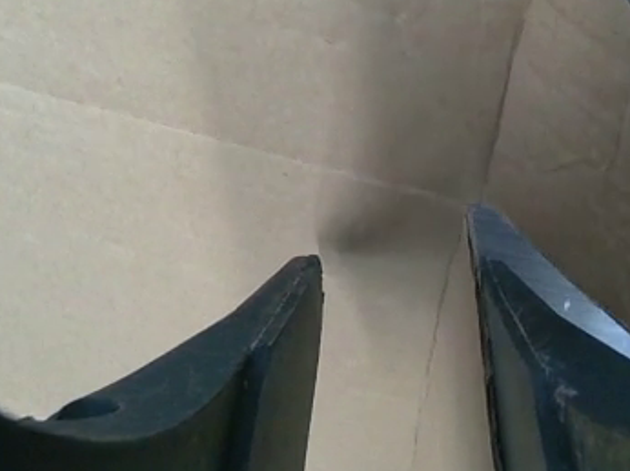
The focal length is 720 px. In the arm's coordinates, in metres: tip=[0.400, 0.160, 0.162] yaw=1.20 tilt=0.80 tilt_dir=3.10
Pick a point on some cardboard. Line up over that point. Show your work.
Cardboard: pixel (146, 64)
Spot straight below the gripper: (407, 255)
Offset right in the image ≈ -0.058 m
Offset up in the image ≈ 0.043 m
Image right, in the arm's axes = (cos(yaw), sin(yaw)) = (cos(1.20), sin(1.20)) = (0.362, 0.932)
Image up, in the arm's axes = (-sin(yaw), cos(yaw)) = (-0.932, 0.362)
Move = offset right × image right + offset up × image up = -0.058 × (0.362, 0.932) + 0.043 × (-0.932, 0.362) = (-0.061, -0.038) m
Target = tip + move = (0.400, 0.160) + (-0.061, -0.038) = (0.339, 0.122) m
Length of the move = √((-0.061)² + (-0.038)²) = 0.072 m
Already lined up (within 0.02 m)? 0.072 ≥ 0.02, so no
